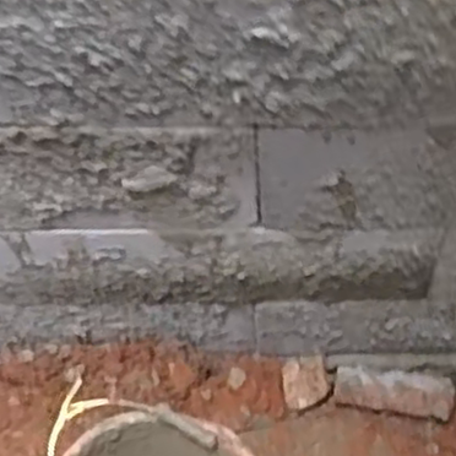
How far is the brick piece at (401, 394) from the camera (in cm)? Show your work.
Edges: (334, 383), (455, 400)
Actual span ≈ 18.5 cm
Span in the image = √((455 − 334)² + (400 − 383)²) = 122 px
Focal length ≈ 890 px
Depth = focal length × actual span ÷ span in the image = 890 × 18.5 ÷ 122 = 135.0 cm
